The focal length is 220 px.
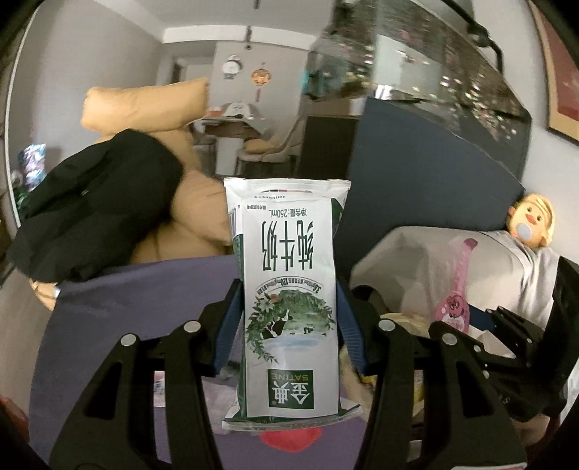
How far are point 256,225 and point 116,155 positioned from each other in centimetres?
75.1

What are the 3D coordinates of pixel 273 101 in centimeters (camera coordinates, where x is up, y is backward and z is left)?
(248.7, -373.0, 25.6)

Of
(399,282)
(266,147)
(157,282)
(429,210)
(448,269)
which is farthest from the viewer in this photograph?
(266,147)

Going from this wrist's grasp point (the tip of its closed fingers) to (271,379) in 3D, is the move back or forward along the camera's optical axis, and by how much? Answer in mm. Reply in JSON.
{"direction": "back", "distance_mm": 34}

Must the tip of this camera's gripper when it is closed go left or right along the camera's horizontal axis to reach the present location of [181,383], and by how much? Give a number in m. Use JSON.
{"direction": "left", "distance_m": 0.031}

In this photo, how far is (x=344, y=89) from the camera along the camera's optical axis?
19.16 inches

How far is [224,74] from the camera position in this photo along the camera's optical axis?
130.99 inches

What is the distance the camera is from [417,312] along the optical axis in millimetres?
372

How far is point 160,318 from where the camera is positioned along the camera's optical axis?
313 millimetres

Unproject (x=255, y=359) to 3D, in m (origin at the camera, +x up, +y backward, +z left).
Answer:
(-0.066, -0.101, 0.016)

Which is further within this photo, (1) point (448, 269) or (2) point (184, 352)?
(1) point (448, 269)

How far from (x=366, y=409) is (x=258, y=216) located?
0.281 m

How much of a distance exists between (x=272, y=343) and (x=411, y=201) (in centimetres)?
50.7

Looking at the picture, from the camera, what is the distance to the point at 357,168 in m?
0.420

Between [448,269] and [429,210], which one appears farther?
[429,210]

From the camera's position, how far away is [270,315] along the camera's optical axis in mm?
107

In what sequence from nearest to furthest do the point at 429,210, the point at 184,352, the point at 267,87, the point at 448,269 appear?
the point at 184,352
the point at 448,269
the point at 429,210
the point at 267,87

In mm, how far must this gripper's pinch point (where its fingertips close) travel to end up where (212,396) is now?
223

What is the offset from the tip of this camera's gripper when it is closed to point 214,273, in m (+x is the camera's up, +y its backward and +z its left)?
(-0.053, -0.305, 0.149)

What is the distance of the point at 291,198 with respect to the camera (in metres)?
0.126

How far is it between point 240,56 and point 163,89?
3626mm

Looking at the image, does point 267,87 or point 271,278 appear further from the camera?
point 267,87

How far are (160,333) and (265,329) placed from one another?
0.290 meters

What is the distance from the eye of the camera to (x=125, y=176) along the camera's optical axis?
1.745ft

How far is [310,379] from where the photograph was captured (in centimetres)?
9.7

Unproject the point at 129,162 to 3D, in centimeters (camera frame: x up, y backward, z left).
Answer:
(22.3, -56.0, 50.9)

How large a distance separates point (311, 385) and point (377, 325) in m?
0.055
